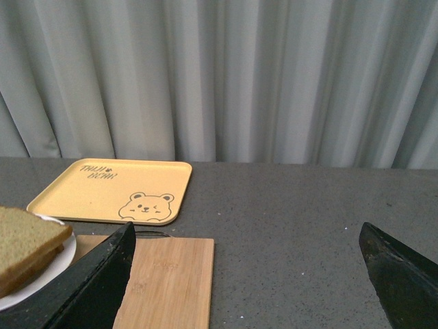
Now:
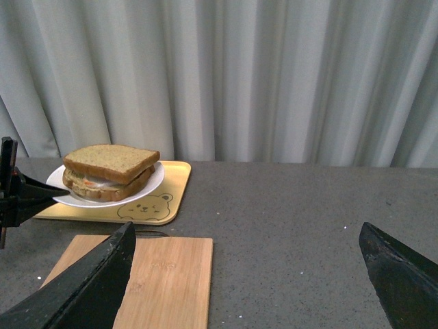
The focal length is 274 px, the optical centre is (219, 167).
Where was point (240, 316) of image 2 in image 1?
[241, 316]
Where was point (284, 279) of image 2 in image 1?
[285, 279]
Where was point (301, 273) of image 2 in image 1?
[302, 273]
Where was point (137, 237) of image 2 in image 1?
[138, 237]
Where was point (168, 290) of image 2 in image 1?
[170, 291]
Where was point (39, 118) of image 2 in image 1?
[40, 118]
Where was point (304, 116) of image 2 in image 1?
[305, 117]
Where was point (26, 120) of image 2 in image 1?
[27, 120]
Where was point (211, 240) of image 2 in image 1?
[212, 240]
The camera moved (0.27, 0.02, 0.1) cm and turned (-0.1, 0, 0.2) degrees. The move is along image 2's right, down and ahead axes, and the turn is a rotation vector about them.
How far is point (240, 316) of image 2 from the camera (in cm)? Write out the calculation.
In image 1: (241, 316)
Lens distortion: small
Corrected for the turn = (241, 316) rotated by (0.1, 0, -0.2) degrees = (241, 315)
Shift in x = 241 - 240 = 1 px, too small to triangulate
Depth by eye ≈ 36.0 cm
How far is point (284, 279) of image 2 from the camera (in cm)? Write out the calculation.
In image 1: (285, 279)
Lens distortion: small
Corrected for the turn = (285, 279) rotated by (0.1, 0, -0.2) degrees = (285, 278)
Shift in x = 285 - 284 = 1 px, too small to triangulate
Depth by eye ≈ 41.0 cm
